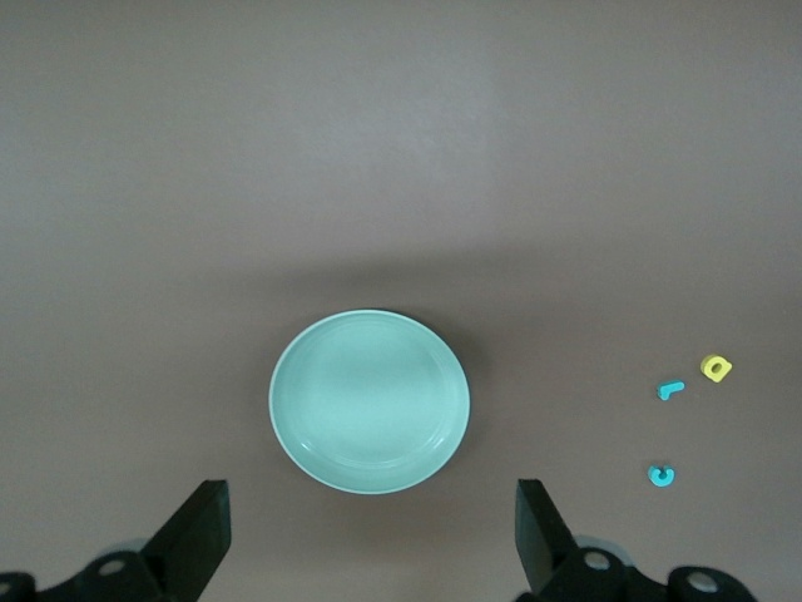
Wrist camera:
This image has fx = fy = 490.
[request] How far apart are the fingertips and the pale mint-green plate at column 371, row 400? Don't use digits.
[reply] Thirty-four centimetres
